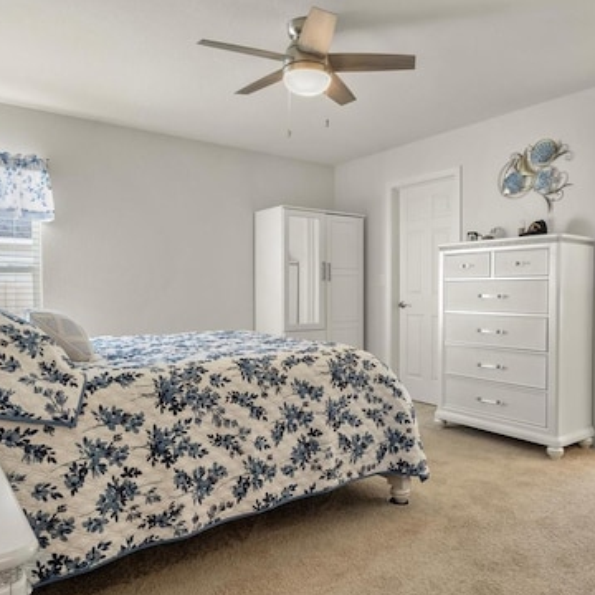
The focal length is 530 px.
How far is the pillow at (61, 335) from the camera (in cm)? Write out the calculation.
Edges: (36, 310), (91, 360)
Actual size ≈ 32.4 cm
Size in the image = √((91 − 36)² + (360 − 310)²) = 74 px
Distance from the camera = focal length × actual size / size in the image = 530 × 32.4 / 74 = 232.1 cm
